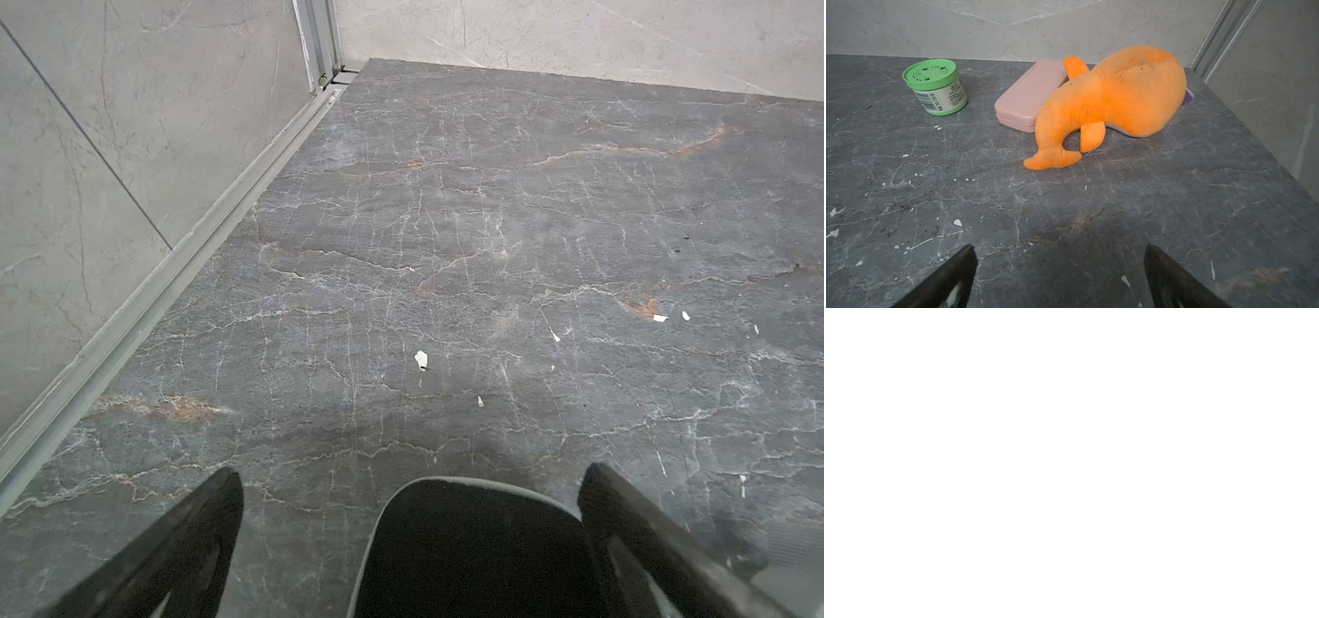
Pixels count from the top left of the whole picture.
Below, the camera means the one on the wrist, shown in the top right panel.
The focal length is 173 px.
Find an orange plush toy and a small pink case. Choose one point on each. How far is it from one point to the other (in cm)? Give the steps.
Orange plush toy: pixel (1114, 104), depth ≈ 19.3 cm
Small pink case: pixel (1029, 93), depth ≈ 25.3 cm
Gap across the image ≈ 11.1 cm
Depth gap = 25.3 - 19.3 = 6.0 cm
Distance = sqrt(gap across the image^2 + depth gap^2) = sqrt(11.1^2 + 6.0^2) = 12.6 cm
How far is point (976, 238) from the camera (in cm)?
16.0
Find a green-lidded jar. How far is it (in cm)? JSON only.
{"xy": [935, 86], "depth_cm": 22.6}
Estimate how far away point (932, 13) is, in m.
0.34
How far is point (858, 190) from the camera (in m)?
0.18
